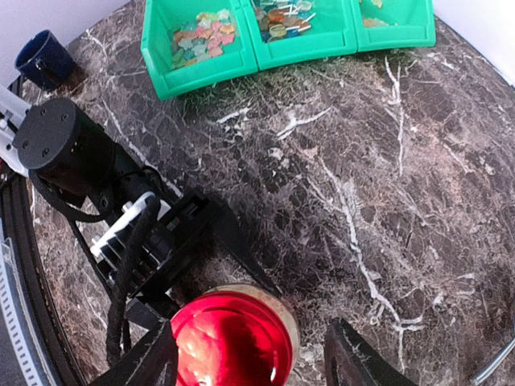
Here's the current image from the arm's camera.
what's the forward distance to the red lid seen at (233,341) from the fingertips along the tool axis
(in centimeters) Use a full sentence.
Along where the gripper points, the separation between its tips and the red lid seen at (233,341) is 1.1 cm.
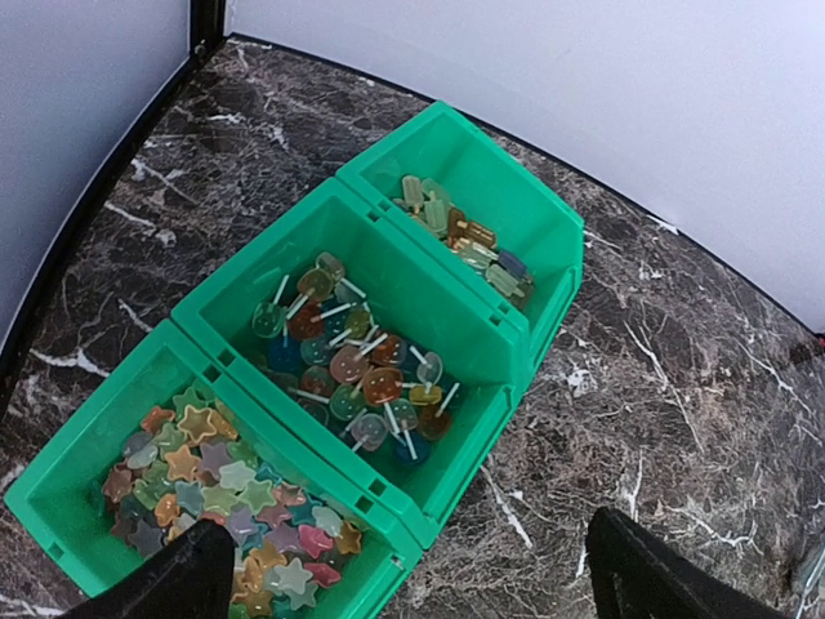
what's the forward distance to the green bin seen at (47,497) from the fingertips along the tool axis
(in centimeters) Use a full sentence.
Along where the gripper points, the separation between its tips and the green bin seen at (47,497) is 3.6 cm.
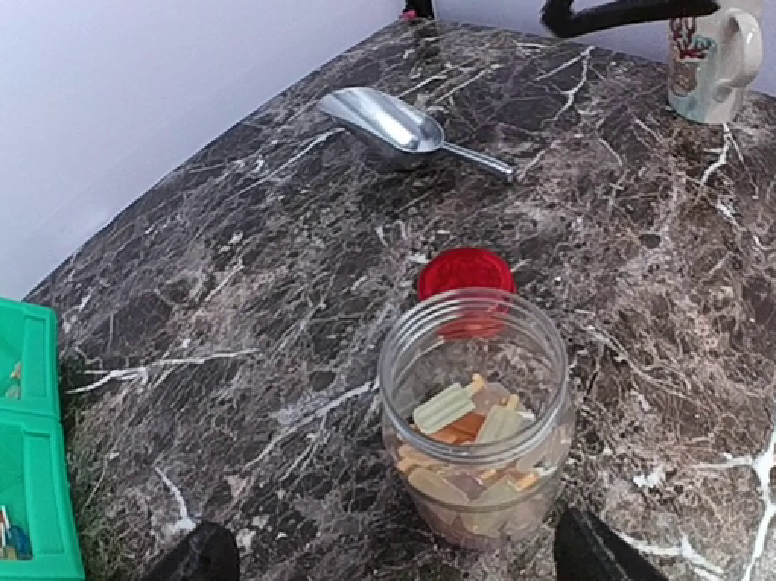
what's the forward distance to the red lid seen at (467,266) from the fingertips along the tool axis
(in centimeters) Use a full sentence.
Along where the gripper points, the separation between its tips and the red lid seen at (467,266) is 25.8 cm.
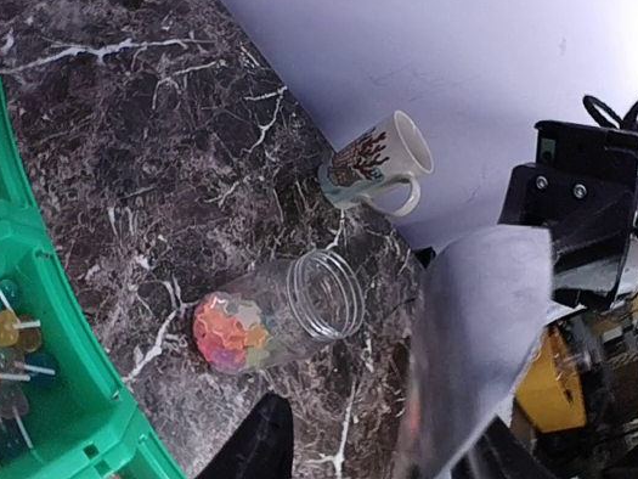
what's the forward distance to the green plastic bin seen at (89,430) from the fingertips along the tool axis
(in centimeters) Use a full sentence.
Along where the gripper points, the separation between its tips and the green plastic bin seen at (89,430) is 2.6 cm.
